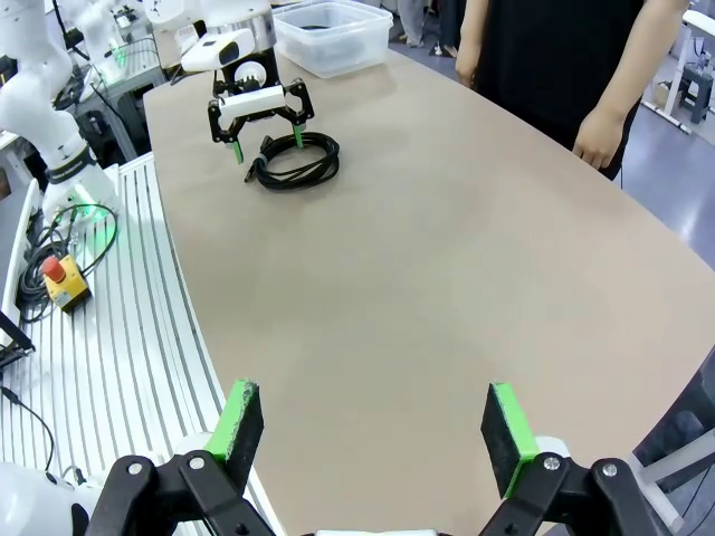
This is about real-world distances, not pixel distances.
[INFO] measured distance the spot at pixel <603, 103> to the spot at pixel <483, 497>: 0.642 meters
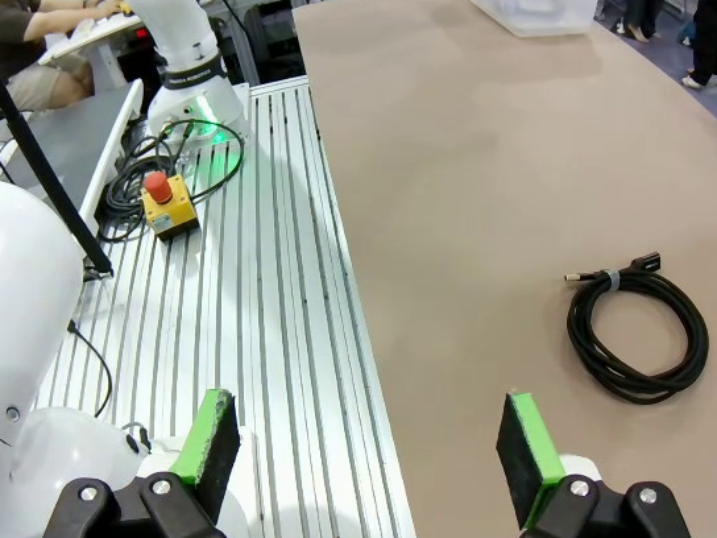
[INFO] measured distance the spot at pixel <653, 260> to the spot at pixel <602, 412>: 0.163 meters
